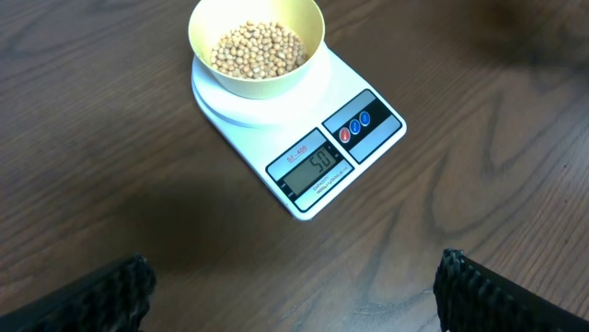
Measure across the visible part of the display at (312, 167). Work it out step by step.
True span ~ 5.0 cm
Opposite edges: (290, 187), (329, 154)
Span in the image = sqrt((329 - 290)**2 + (187 - 154)**2) = 51 px
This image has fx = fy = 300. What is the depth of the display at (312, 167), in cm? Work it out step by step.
Distance = focal length * true span / span in the image = 300 * 5.0 / 51 = 29.4 cm
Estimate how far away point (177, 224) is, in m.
0.272
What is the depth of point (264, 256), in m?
0.264
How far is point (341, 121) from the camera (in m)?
0.298
